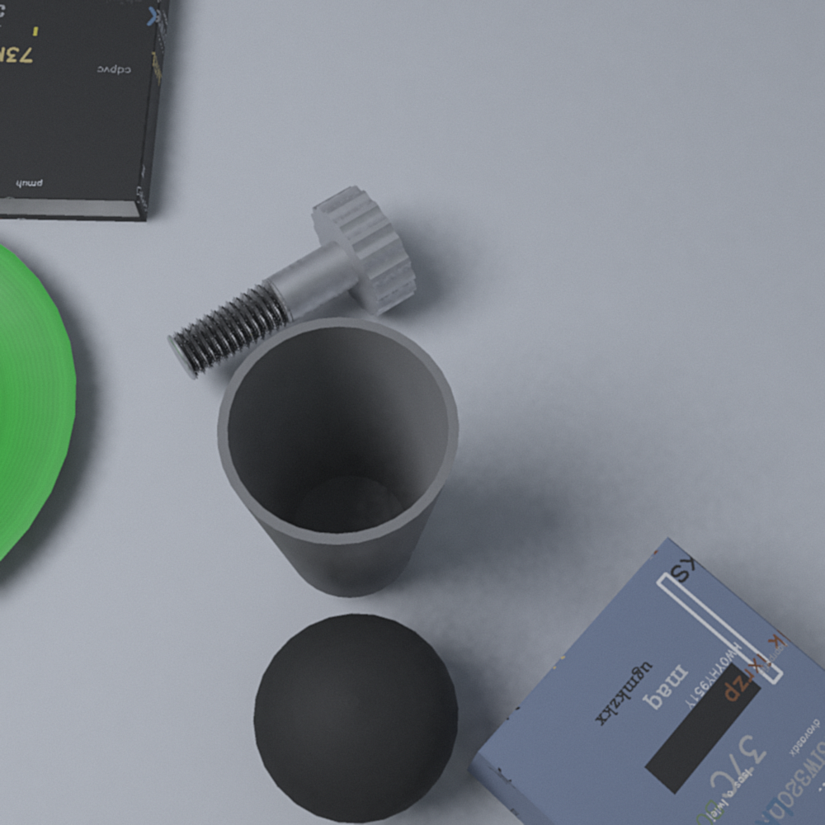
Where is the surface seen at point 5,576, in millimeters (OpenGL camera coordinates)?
(-149, -60, -456)

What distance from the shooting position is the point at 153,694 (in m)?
0.44

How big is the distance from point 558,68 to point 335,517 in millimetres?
223

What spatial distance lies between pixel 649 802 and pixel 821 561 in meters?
0.14

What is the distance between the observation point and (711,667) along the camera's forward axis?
0.39 metres

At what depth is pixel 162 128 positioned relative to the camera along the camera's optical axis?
0.53 metres

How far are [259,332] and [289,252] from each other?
5.5cm

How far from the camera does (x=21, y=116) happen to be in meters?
0.51

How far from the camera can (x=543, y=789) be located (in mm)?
372

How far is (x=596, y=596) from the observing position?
457 mm

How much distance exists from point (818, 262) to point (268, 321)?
225mm

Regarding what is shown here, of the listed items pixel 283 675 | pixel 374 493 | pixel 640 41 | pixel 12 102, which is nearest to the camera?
pixel 283 675

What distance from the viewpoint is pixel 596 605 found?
1.494 feet

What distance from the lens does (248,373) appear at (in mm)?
364

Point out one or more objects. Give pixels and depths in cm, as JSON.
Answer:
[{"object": "cup", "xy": [340, 448], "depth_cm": 44.5}, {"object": "ball", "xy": [355, 718], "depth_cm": 37.5}]

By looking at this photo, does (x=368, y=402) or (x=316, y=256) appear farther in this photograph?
(x=316, y=256)

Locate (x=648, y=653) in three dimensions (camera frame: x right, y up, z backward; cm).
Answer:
(7.3, -7.5, -38.7)

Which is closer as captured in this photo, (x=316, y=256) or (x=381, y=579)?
(x=381, y=579)
